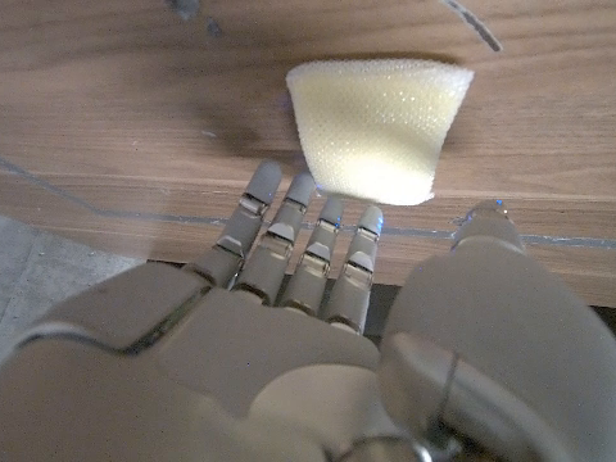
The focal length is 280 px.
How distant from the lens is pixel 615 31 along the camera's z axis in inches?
3.82

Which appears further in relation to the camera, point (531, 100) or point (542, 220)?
point (542, 220)

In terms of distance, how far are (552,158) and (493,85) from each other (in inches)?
2.81

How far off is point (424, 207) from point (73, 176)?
1.061 feet

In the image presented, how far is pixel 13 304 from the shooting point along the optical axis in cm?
45.5

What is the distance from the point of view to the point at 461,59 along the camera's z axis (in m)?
0.12

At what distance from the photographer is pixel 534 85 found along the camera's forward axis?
120 millimetres

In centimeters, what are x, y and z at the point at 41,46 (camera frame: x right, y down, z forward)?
(-12.8, -8.2, 14.5)

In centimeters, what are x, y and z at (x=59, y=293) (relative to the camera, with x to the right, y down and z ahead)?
(-43.9, 10.3, 51.8)

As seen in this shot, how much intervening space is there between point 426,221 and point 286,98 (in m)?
0.17

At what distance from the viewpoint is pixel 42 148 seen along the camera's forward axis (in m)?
0.24

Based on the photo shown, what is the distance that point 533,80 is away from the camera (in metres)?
0.12

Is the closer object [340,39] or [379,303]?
[340,39]

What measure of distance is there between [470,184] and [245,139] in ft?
0.50

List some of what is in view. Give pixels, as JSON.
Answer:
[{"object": "pale yellow foam sponge", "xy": [379, 126]}]

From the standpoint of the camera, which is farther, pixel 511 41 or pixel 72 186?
pixel 72 186

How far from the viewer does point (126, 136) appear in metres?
0.20

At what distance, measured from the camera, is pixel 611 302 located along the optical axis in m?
0.41
